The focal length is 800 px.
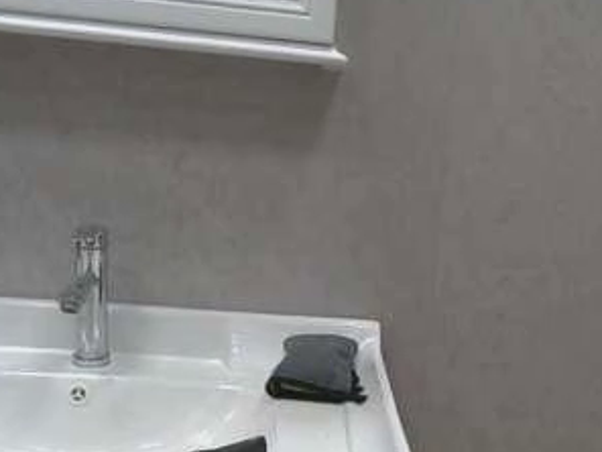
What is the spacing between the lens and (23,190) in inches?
45.42

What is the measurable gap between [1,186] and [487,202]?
2.232 feet

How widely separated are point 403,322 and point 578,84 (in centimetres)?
43.6

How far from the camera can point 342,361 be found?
1051 mm

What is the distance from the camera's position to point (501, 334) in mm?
1178

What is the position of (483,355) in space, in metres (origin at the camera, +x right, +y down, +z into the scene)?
(0.278, 0.198, 1.182)

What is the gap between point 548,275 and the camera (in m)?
1.164

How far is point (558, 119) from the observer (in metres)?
1.132

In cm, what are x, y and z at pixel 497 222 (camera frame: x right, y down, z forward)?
(29.1, -0.5, 115.4)

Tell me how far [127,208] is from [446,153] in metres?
0.458

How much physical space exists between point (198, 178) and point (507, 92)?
0.458 m

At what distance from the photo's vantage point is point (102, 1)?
1.008m

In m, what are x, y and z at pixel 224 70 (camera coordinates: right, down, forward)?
(-0.101, -0.213, 1.126)

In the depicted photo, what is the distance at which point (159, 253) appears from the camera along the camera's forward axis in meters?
1.164

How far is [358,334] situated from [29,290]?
46.8 cm

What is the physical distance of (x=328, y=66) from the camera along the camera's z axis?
1.026 metres

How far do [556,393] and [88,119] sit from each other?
0.797 metres

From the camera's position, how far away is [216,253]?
1163 mm
